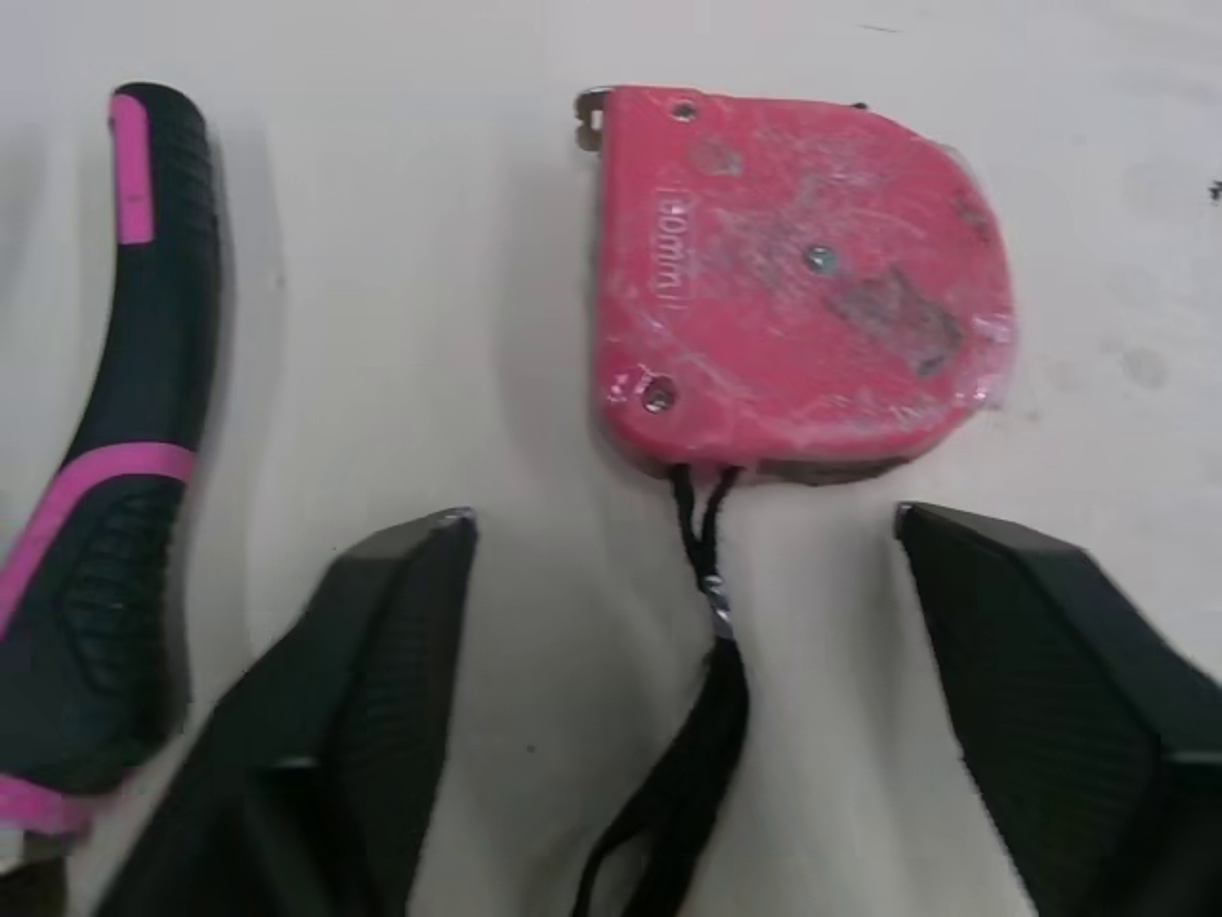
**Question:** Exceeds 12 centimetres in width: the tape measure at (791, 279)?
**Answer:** Nope

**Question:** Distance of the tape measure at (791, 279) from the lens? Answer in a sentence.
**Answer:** In this image, the depth of the tape measure at (791, 279) is roughly 10.5 centimetres.

